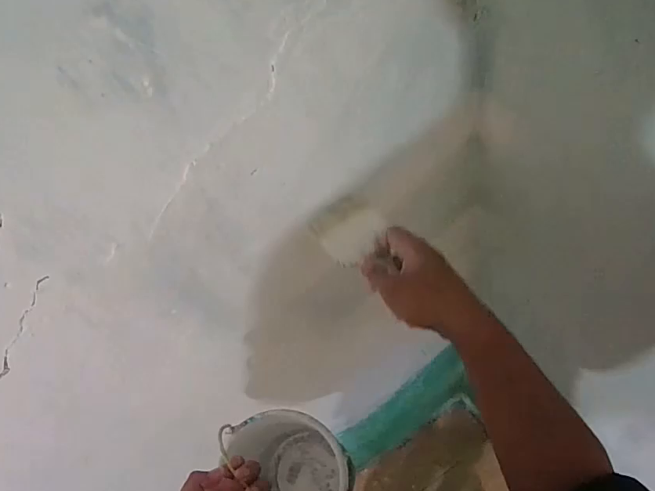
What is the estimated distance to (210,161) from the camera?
1.306 ft

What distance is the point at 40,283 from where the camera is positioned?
36.2 centimetres

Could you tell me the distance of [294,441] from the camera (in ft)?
2.315

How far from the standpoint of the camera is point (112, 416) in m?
0.562

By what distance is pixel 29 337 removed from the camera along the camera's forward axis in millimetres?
385

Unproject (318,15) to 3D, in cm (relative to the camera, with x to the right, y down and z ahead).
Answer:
(-0.1, -18.9, 36.6)

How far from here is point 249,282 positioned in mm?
542

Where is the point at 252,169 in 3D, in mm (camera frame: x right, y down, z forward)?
(-67, -70, 436)

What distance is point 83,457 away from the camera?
58.2 centimetres

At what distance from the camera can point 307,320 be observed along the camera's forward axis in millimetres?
670

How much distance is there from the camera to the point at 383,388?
115.8 centimetres
